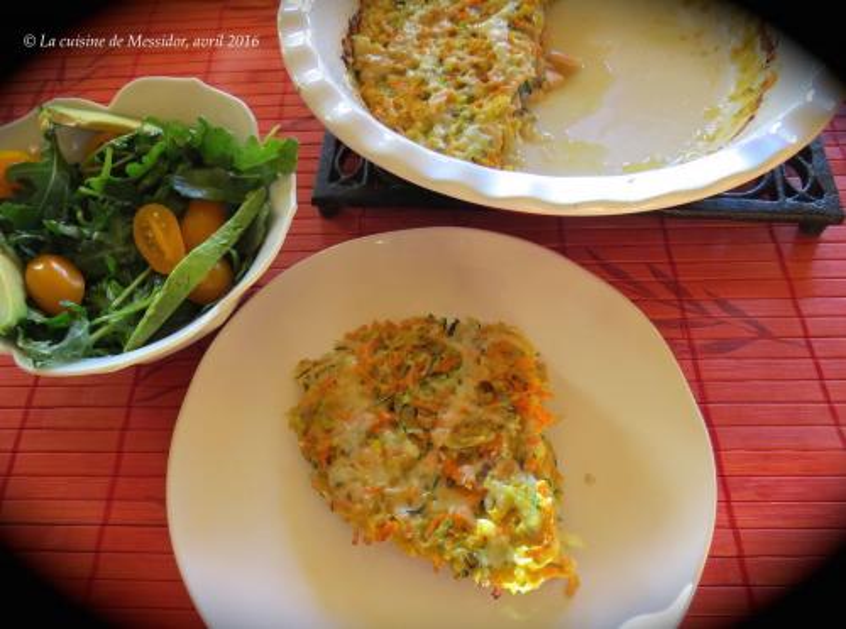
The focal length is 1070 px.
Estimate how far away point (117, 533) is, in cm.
47.0
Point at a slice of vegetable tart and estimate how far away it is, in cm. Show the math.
Pixel: (439, 448)
Endpoints: (337, 344), (574, 584)
Apparent size = √((574 − 337)² + (584 − 344)²) = 337 px
Physical size ≈ 14.2 cm
Distance from the camera = focal length × physical size / apparent size = 1070 × 14.2 / 337 = 45.1 cm
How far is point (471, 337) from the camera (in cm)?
48.0
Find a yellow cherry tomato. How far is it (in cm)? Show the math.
Pixel: (158, 237)
Endpoints: (148, 203), (170, 271)
Apparent size = √((170 − 148)² + (271 − 203)²) = 71 px
Physical size ≈ 3.2 cm
Distance from the camera = focal length × physical size / apparent size = 1070 × 3.2 / 71 = 48.2 cm
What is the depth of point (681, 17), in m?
0.639
